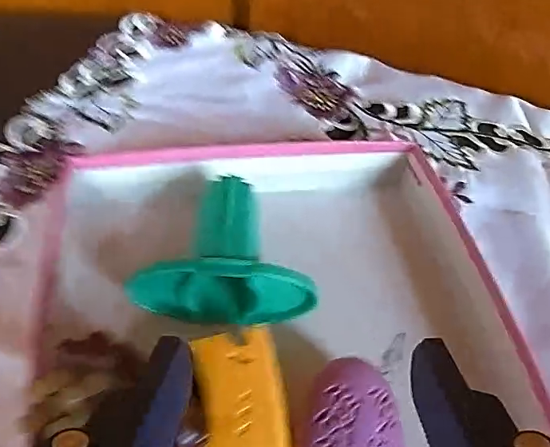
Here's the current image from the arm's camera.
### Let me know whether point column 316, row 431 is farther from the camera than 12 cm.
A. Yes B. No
A

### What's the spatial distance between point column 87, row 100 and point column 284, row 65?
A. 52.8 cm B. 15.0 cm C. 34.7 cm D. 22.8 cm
B

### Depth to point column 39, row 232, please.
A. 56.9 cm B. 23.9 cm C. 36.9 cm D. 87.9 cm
B

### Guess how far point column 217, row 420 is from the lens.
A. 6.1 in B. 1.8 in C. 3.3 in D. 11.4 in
A

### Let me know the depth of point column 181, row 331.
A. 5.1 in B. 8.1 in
B

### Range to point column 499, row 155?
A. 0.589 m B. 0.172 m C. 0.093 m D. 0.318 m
D

